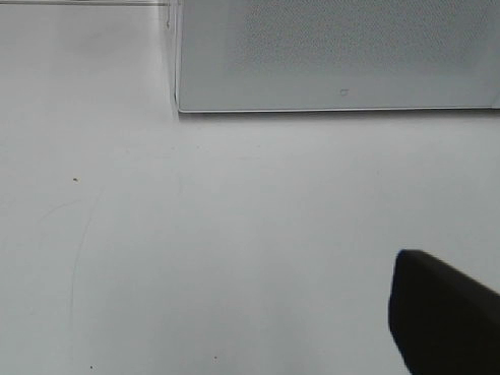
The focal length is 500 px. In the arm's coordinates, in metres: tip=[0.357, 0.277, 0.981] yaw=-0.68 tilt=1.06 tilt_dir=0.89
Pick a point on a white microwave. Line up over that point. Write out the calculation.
White microwave: pixel (274, 34)
Going straight down, the gripper lands: below the image
Offset right in the image ≈ 0.082 m
Offset up in the image ≈ 0.353 m
Image right, in the arm's axes = (cos(yaw), sin(yaw)) = (cos(-0.68), sin(-0.68)) = (0.778, -0.629)
Image up, in the arm's axes = (-sin(yaw), cos(yaw)) = (0.629, 0.778)
Move = offset right · image right + offset up · image up = 0.082 · (0.778, -0.629) + 0.353 · (0.629, 0.778) = (0.286, 0.223) m
Goal = tip + move = (0.357, 0.277) + (0.286, 0.223) = (0.643, 0.500) m
Distance to move = √(0.286² + 0.223²) = 0.363 m
Already lined up (within 0.02 m)? 0.363 ≥ 0.02, so no
